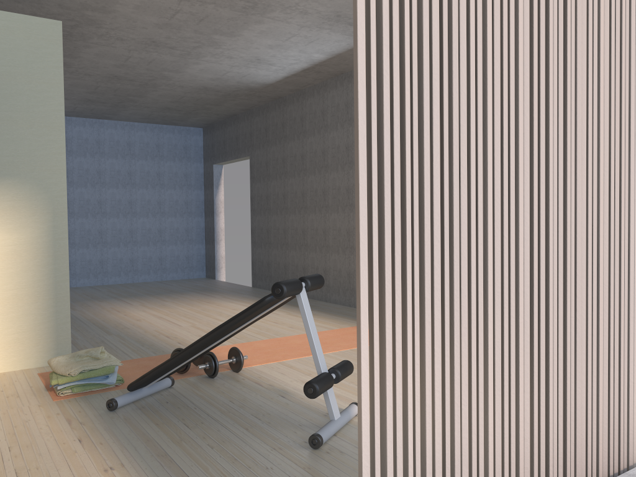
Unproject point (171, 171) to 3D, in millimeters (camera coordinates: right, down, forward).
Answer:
(-2617, -1195, 9855)

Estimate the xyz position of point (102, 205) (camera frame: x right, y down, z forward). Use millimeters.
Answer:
(-3608, -556, 9209)

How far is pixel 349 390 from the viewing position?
11.0ft

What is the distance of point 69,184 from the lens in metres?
8.92

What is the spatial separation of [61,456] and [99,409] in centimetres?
61

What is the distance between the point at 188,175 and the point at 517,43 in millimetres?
9128

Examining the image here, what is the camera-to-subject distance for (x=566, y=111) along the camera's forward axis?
4.93 feet

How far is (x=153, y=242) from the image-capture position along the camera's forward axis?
31.8 ft

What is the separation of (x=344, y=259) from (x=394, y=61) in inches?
216

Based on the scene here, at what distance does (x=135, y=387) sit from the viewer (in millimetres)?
3046

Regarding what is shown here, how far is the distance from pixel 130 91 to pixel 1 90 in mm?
3570

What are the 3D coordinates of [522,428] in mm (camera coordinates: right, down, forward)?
(523, 488, 1412)

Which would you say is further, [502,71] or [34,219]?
[34,219]

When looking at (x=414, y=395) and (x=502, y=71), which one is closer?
(x=414, y=395)

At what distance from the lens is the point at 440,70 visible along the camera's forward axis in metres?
1.26

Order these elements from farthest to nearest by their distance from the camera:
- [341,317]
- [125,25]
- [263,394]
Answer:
[341,317]
[125,25]
[263,394]

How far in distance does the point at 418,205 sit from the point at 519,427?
67 centimetres

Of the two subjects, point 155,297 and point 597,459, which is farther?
point 155,297

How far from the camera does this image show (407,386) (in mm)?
1195

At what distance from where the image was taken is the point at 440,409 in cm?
125

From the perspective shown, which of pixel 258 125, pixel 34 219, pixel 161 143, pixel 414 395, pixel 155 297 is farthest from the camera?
pixel 161 143

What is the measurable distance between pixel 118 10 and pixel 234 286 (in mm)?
5019

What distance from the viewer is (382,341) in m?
1.18
